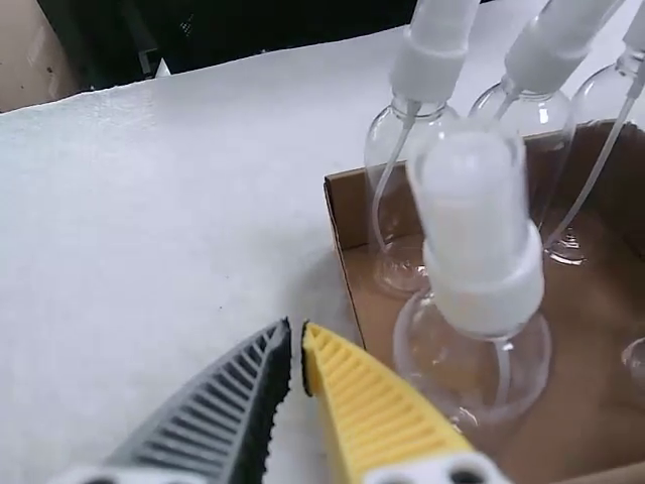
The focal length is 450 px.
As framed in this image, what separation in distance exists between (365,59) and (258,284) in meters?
0.247

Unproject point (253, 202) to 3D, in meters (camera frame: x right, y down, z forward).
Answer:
(-0.045, -0.025, 0.293)

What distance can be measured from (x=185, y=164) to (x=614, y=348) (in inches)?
10.97

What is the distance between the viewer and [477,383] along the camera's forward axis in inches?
7.65

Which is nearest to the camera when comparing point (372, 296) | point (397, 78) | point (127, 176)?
point (397, 78)

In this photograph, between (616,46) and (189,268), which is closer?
(189,268)

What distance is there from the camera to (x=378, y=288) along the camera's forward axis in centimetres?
23.8

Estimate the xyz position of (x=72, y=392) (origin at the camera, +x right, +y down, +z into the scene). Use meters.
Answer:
(-0.119, 0.072, 0.216)

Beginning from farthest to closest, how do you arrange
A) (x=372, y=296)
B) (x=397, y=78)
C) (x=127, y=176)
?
(x=127, y=176)
(x=372, y=296)
(x=397, y=78)

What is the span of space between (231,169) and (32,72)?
777 mm

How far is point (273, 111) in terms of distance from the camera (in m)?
0.362

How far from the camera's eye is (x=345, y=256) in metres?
0.256

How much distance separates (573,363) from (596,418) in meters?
0.024

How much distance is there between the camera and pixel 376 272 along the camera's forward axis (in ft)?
0.804

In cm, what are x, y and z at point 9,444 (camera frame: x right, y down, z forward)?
(-14.0, 9.1, 20.2)

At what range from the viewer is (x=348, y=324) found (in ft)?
0.738

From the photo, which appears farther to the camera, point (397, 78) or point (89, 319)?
point (89, 319)

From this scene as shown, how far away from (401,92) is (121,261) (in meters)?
0.188

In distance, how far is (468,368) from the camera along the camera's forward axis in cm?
19.7

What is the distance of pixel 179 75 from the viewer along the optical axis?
0.415 meters

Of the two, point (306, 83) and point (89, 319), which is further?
point (306, 83)

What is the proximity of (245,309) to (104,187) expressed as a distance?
15.7cm

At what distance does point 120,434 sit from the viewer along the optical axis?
0.200 m
